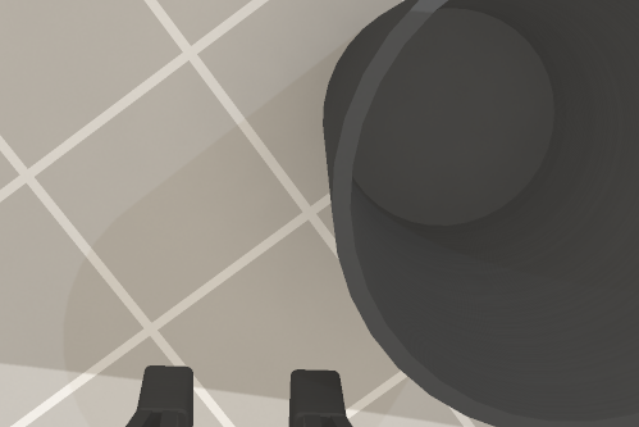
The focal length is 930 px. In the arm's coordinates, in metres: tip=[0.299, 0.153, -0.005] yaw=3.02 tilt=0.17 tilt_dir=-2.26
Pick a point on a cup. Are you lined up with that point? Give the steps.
Cup: pixel (556, 178)
Going straight down, the gripper lands at: (221, 292)
Offset right in the picture ≈ 0.080 m
Offset up in the picture ≈ 0.033 m
Picture right, in the arm's axes = (cos(yaw), sin(yaw)) = (cos(3.02), sin(3.02)) = (-0.993, 0.121)
Picture up, in the arm's axes = (-sin(yaw), cos(yaw)) = (-0.121, -0.993)
Move = offset right × picture right + offset up × picture up = 0.080 × (-0.993, 0.121) + 0.033 × (-0.121, -0.993) = (-0.083, -0.023) m
Goal = tip + move = (0.299, 0.153) + (-0.083, -0.023) = (0.216, 0.130) m
Length of the move = √((-0.083)² + (-0.023)²) = 0.086 m
Lined up (within 0.02 m)? 0.086 ≥ 0.02, so no
